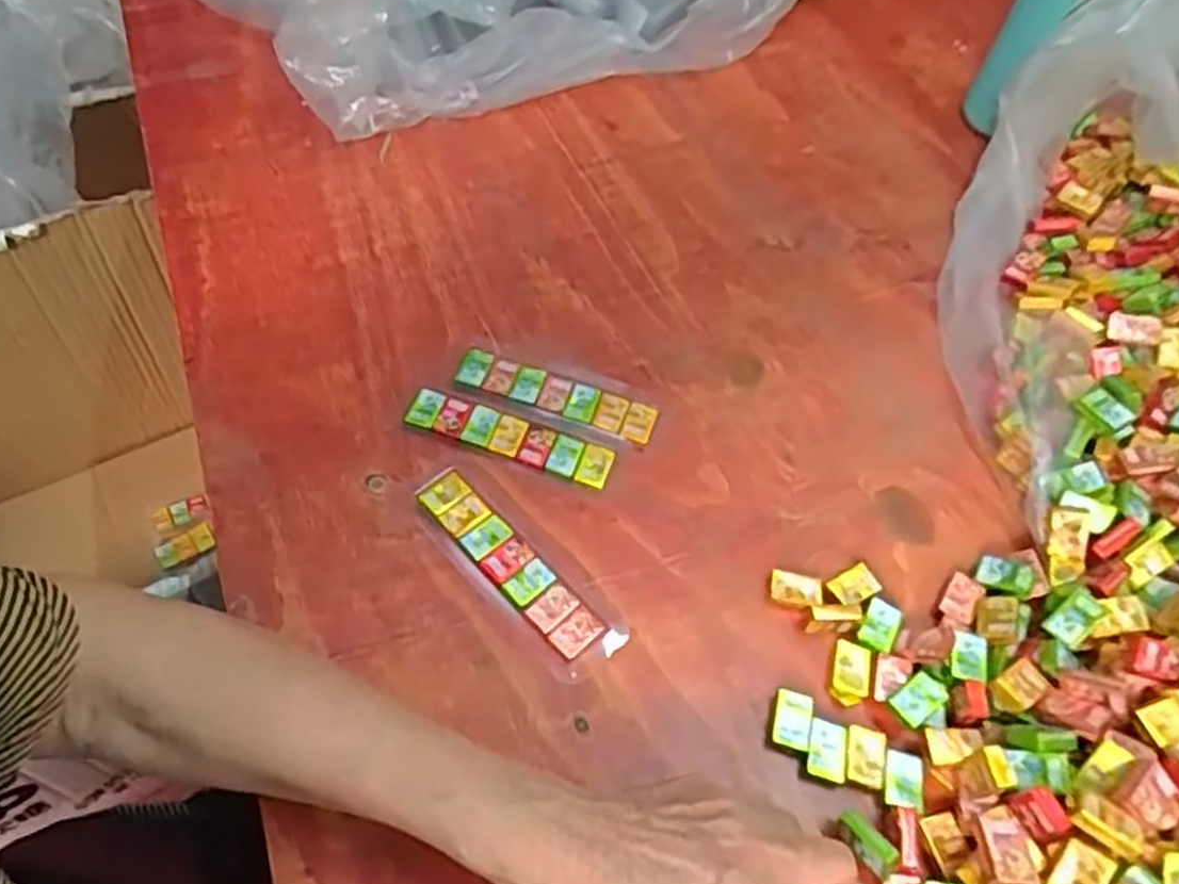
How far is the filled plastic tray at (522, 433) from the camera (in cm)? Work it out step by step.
Opposite edges: (410, 403), (611, 472)
Physical span ≈ 12.0 cm
Apparent span = sqrt((611 - 410)^2 + (472 - 403)^2) = 213 px
Focal length ≈ 840 px
Depth = focal length * physical span / apparent span = 840 * 12.0 / 213 = 47.3 cm
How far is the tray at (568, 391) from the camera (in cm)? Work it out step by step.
Opposite edges: (459, 362), (654, 428)
Physical span ≈ 12.2 cm
Apparent span = sqrt((654 - 459)^2 + (428 - 362)^2) = 206 px
Depth = focal length * physical span / apparent span = 840 * 12.2 / 206 = 49.7 cm
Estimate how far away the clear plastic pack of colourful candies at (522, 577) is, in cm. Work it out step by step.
Opposite edges: (427, 483), (608, 657)
Physical span ≈ 12.9 cm
Apparent span = sqrt((608 - 427)^2 + (657 - 483)^2) = 251 px
Depth = focal length * physical span / apparent span = 840 * 12.9 / 251 = 43.2 cm
